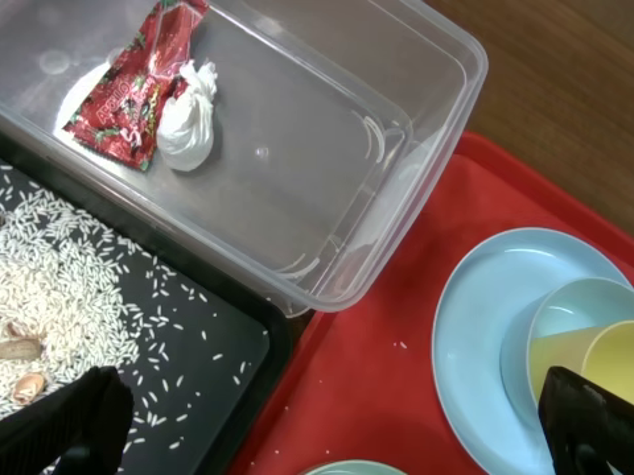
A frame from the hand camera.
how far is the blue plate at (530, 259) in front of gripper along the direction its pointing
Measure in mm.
222 millimeters.
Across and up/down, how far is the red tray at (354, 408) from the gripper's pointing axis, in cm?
1.2 centimeters to the right; 15.3 centimeters down.
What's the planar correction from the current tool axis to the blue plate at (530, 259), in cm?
15.1 centimeters to the right; 8.9 centimeters down.
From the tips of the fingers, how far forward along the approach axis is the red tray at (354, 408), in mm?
133 millimeters.
